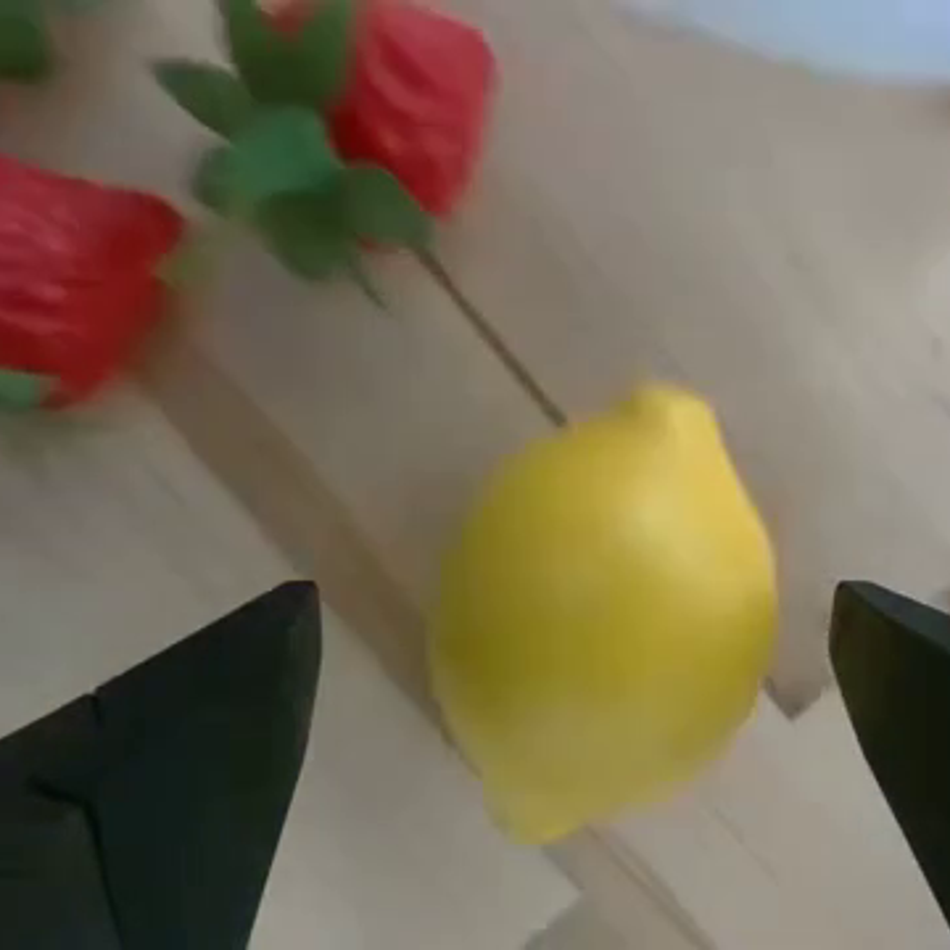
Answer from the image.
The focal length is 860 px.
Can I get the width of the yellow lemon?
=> 5.0 centimetres
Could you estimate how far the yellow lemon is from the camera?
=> 10.7 centimetres
